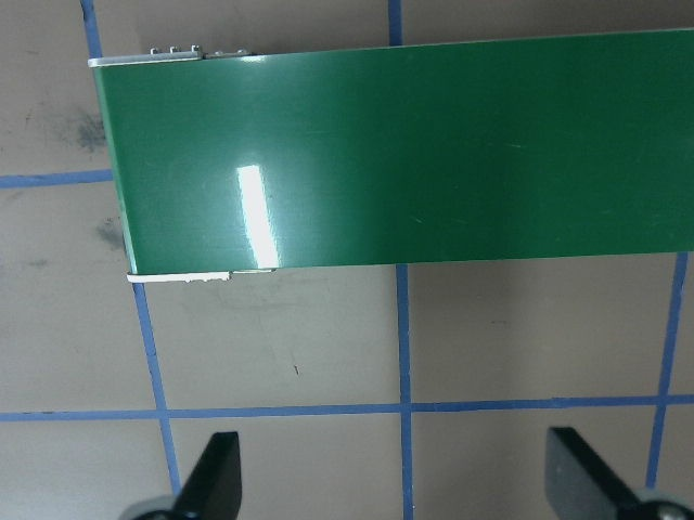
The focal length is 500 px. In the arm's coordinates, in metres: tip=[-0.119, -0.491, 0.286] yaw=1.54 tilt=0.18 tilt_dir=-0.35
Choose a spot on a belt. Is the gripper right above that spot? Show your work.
Belt: pixel (434, 152)
Where the gripper would land: (383, 259)
Offset right in the image ≈ 0.035 m
Offset up in the image ≈ 0.078 m
Image right, in the arm's axes = (cos(yaw), sin(yaw)) = (cos(1.54), sin(1.54)) = (0.031, 1.000)
Image up, in the arm's axes = (-sin(yaw), cos(yaw)) = (-1.000, 0.031)
Move = offset right × image right + offset up × image up = 0.035 × (0.031, 1.000) + 0.078 × (-1.000, 0.031) = (-0.077, 0.037) m
New position = tip + move = (-0.119, -0.491) + (-0.077, 0.037) = (-0.196, -0.454) m
Length of the move = √((-0.077)² + 0.037²) = 0.085 m
Lined up (within 0.02 m)? 0.085 ≥ 0.02, so no
